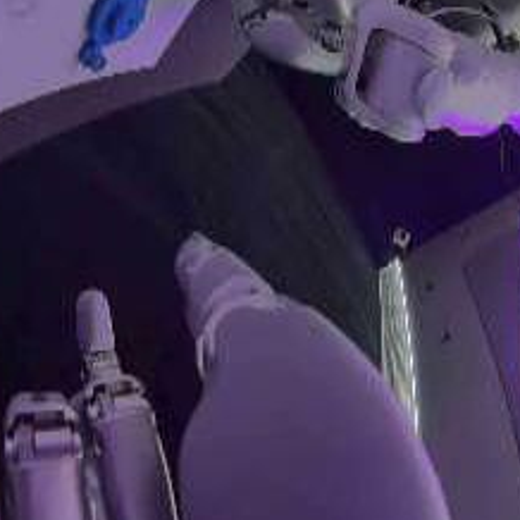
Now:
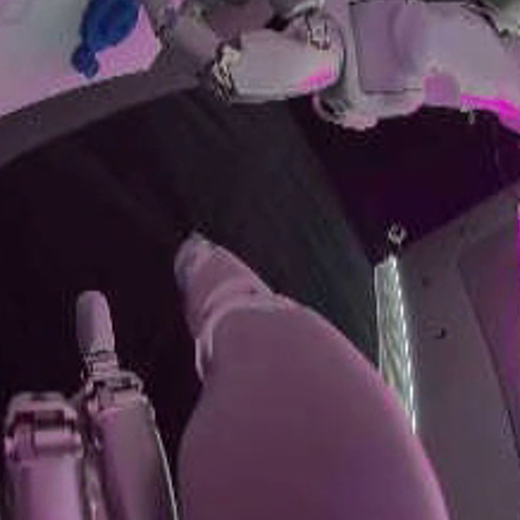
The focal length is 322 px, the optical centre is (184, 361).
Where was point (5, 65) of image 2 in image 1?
[13, 58]
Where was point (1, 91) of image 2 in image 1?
[8, 84]
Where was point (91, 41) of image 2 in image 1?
[98, 36]
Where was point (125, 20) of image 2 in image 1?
[132, 16]
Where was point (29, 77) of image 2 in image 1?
[37, 70]
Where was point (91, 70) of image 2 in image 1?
[98, 65]
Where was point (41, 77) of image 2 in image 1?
[49, 71]
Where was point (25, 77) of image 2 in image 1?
[32, 70]
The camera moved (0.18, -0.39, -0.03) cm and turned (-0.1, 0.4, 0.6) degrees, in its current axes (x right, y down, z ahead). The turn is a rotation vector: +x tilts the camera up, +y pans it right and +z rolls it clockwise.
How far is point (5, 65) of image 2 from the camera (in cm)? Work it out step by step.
Match in image 1: (13, 58)
Lens distortion: too large to triangulate
Depth by eye ≈ 16.8 cm
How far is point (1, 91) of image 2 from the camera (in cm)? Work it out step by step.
Match in image 1: (8, 84)
Lens distortion: too large to triangulate
Depth by eye ≈ 18.5 cm
